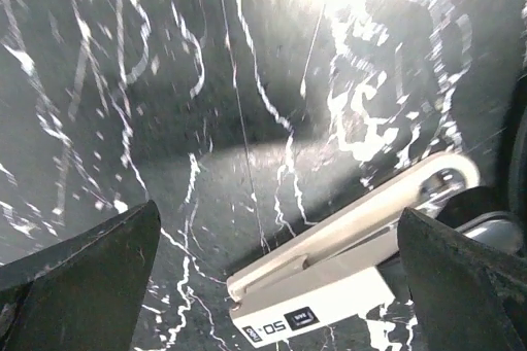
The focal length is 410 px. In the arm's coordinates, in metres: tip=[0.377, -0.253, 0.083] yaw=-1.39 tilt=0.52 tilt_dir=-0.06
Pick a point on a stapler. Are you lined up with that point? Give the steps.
Stapler: pixel (322, 279)
Spot straight below the gripper: (262, 155)
Gap right in the image: about 0.024 m
Gap up in the image: about -0.050 m
Image right, in the arm's axes = (cos(yaw), sin(yaw)) = (cos(-1.39), sin(-1.39)) = (0.180, -0.984)
Image up, in the arm's axes = (-sin(yaw), cos(yaw)) = (0.984, 0.180)
Move = gap right * image right + gap up * image up = 0.024 * (0.180, -0.984) + (-0.050) * (0.984, 0.180) = (-0.045, -0.033) m
Goal = tip + move = (0.377, -0.253) + (-0.045, -0.033) = (0.332, -0.286) m
Distance to move = sqrt((-0.045)^2 + (-0.033)^2) = 0.056 m
Lined up (within 0.02 m)? 0.056 >= 0.02, so no
